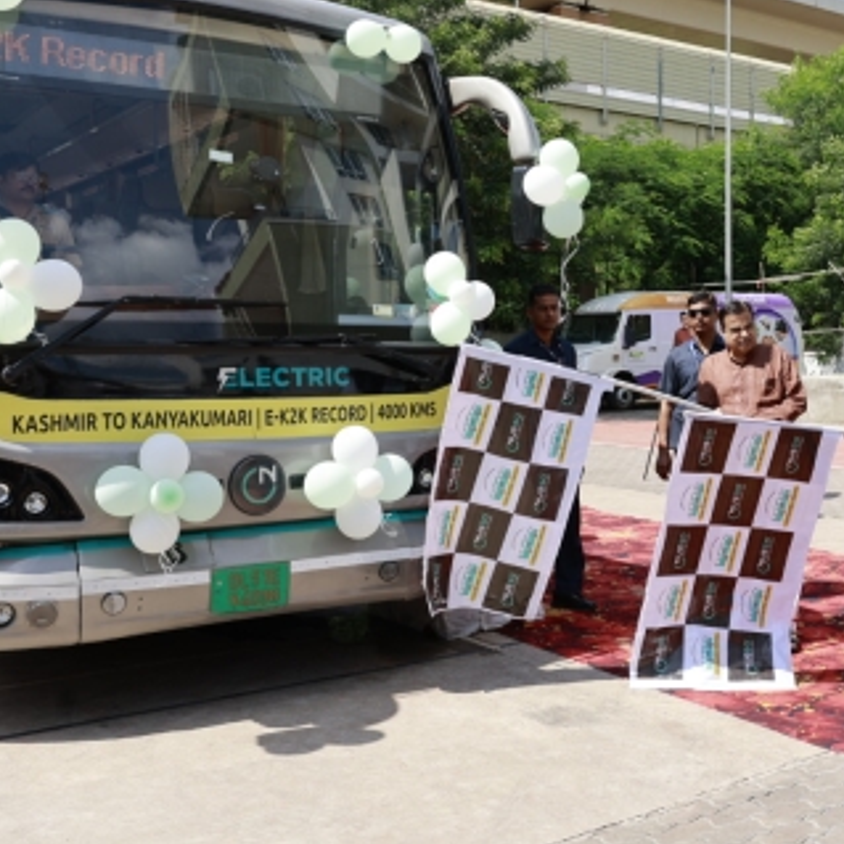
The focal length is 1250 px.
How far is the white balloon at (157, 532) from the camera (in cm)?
496.1
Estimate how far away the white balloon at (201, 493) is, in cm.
508.2
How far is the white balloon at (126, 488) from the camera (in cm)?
489.8
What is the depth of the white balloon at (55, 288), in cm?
481.2
